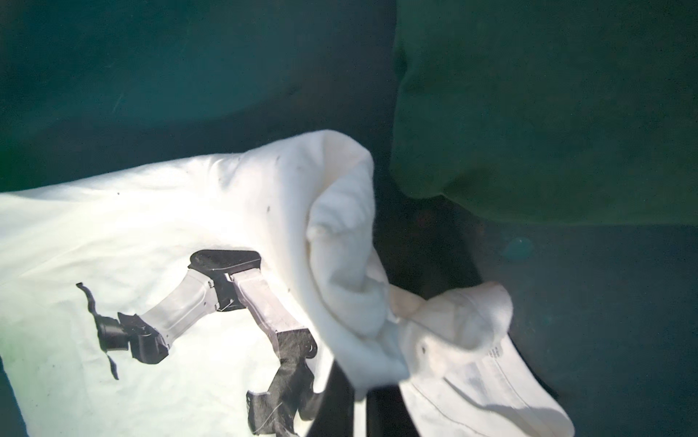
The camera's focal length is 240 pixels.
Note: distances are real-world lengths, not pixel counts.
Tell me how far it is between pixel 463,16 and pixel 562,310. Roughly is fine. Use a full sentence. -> The distance of pixel 463,16 from pixel 562,310 is about 19 cm.
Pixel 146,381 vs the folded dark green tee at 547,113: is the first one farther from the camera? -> Yes.
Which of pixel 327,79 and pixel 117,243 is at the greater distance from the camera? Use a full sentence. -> Of pixel 327,79 and pixel 117,243, the more remote from the camera is pixel 117,243.
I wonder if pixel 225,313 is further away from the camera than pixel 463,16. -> Yes.
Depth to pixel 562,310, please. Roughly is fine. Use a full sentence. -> Relative to the camera, pixel 562,310 sits at a depth of 17 cm.
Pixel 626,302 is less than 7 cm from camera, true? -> No.
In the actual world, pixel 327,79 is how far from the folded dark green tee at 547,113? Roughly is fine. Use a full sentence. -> The estimated distance from the folded dark green tee at 547,113 to pixel 327,79 is 14 cm.
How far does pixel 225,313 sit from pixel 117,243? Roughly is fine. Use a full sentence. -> distance from pixel 117,243 to pixel 225,313 is roughly 12 cm
